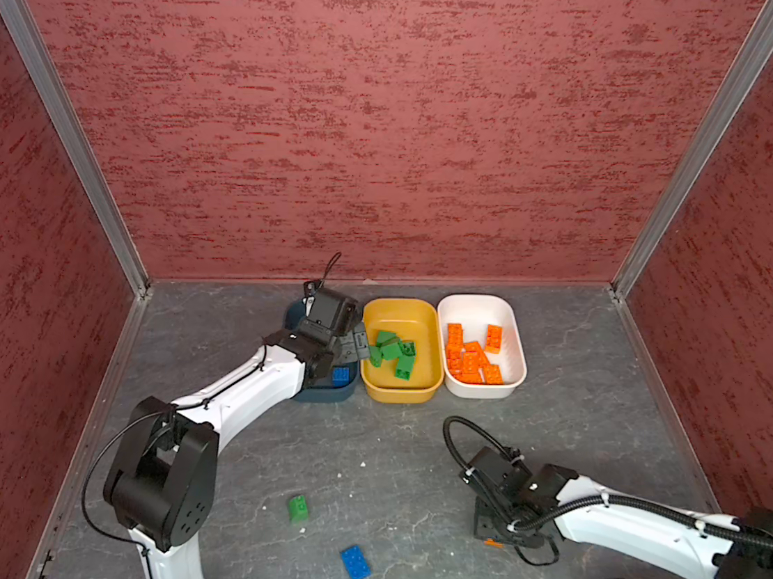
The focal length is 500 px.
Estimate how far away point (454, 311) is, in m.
1.12
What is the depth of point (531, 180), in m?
1.04
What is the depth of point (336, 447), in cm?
96.8
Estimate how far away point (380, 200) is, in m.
1.08
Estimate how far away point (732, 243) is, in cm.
91.2
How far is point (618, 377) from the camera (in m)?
1.07
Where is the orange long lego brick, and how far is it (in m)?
(491, 374), 1.046 m
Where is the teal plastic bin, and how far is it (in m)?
(325, 383), 1.020 m
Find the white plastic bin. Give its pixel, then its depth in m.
(476, 313), 1.125 m
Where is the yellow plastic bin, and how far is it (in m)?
(415, 321), 1.139 m
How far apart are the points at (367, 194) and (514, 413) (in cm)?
54.5
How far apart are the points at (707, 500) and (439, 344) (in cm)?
58.2
